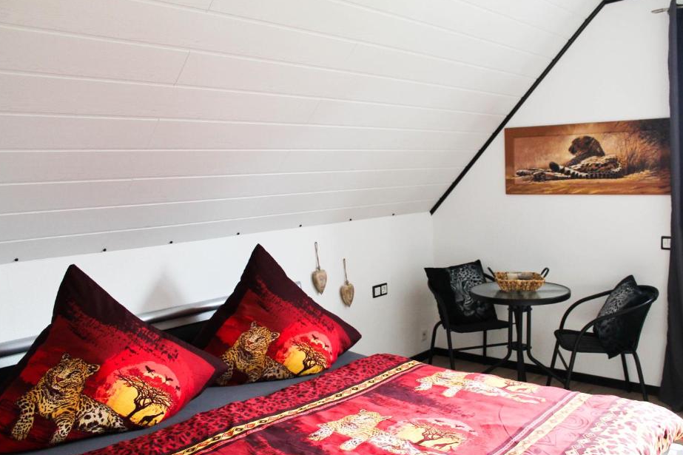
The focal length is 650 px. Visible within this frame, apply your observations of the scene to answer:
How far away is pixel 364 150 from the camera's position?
11.5 ft

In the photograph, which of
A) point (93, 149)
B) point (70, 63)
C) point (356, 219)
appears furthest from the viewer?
point (356, 219)

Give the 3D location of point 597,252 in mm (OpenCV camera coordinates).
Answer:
(1623, 159, 4060)

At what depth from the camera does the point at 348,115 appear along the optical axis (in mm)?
3118

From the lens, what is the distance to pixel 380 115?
130 inches

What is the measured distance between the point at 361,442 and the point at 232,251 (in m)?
1.61

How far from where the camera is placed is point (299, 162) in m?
3.23

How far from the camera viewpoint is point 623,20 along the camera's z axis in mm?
3820

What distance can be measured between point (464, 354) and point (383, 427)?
2589 mm

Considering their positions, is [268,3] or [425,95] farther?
[425,95]

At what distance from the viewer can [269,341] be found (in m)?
2.94

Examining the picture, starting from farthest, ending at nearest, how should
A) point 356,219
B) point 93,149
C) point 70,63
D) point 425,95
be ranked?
point 356,219, point 425,95, point 93,149, point 70,63

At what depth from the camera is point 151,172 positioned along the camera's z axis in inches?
105

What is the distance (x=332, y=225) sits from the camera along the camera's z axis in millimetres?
4073

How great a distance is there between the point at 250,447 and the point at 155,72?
1.30 metres

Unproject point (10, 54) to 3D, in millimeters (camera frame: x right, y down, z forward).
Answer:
(-931, -488, 1850)

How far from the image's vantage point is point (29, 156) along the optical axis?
7.39 ft

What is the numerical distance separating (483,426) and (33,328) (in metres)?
1.87

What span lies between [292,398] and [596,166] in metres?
2.51

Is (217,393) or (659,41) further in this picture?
(659,41)

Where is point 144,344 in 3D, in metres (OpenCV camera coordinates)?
(-0.78, 0.46, 2.57)

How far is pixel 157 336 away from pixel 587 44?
3065 millimetres

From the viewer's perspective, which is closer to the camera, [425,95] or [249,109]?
[249,109]
